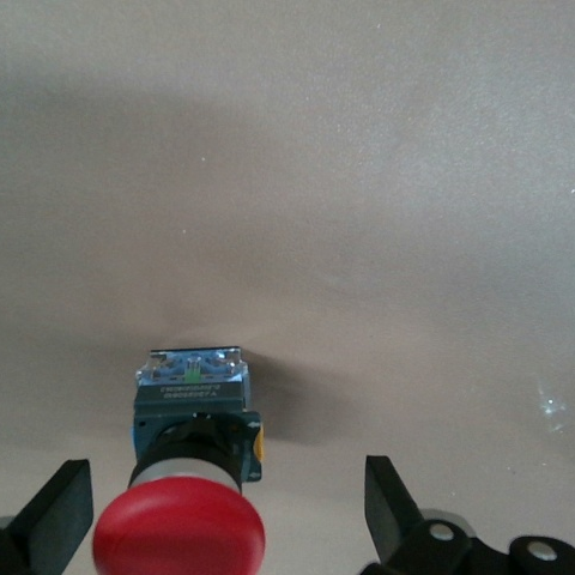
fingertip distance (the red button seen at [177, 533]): 6.6cm
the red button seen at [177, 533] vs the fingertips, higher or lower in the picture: lower
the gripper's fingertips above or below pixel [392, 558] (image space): above
